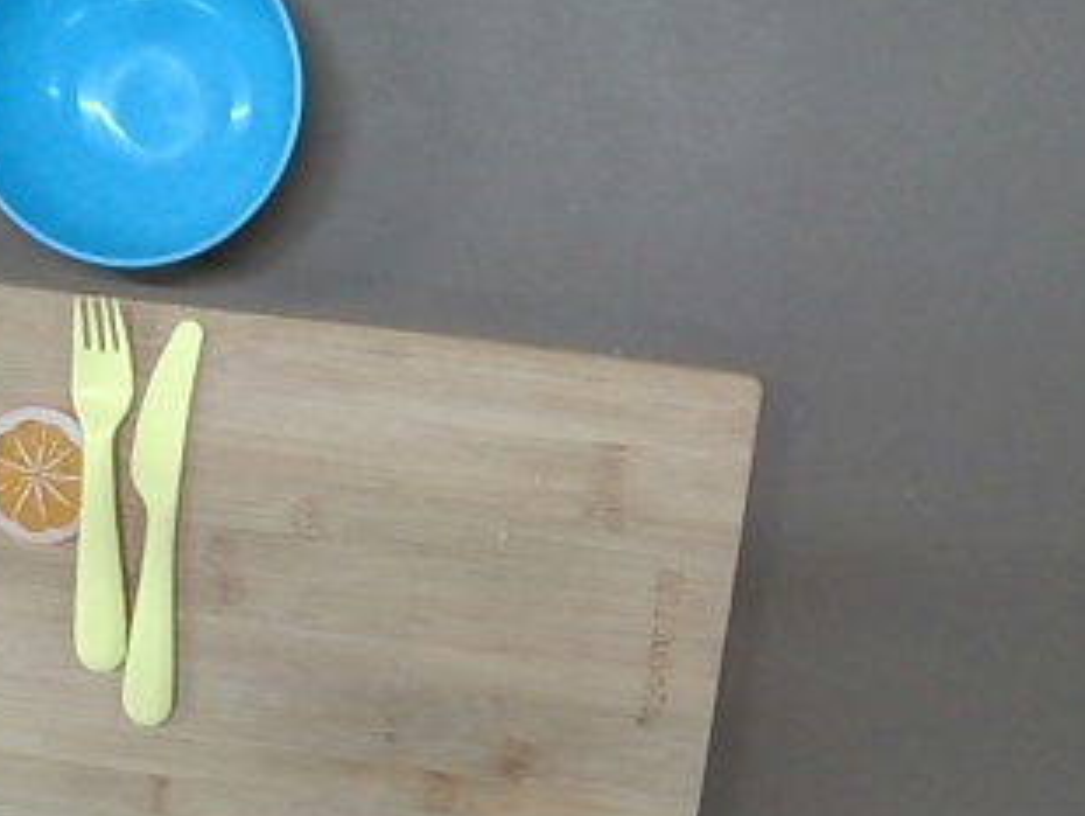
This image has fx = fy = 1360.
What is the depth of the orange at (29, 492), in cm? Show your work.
Actual size ≈ 5.7 cm
Edges: (29, 408), (29, 541)
Apparent size = 541 − 408 = 133 px
Depth = focal length × actual size / apparent size = 1360 × 5.7 / 133 = 58.3 cm
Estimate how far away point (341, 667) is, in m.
0.578
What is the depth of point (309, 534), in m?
0.571
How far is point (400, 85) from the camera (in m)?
0.558
